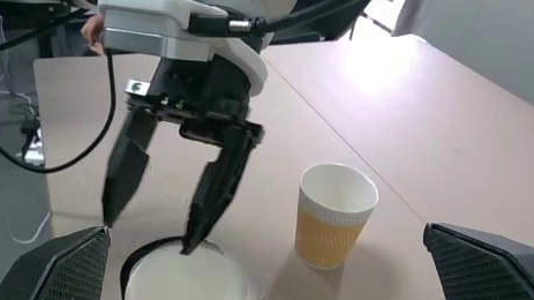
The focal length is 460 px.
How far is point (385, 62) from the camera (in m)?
0.856
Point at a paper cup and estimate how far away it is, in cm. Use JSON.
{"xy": [340, 184], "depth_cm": 43.6}
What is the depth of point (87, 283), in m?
0.089
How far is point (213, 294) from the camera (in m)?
0.270
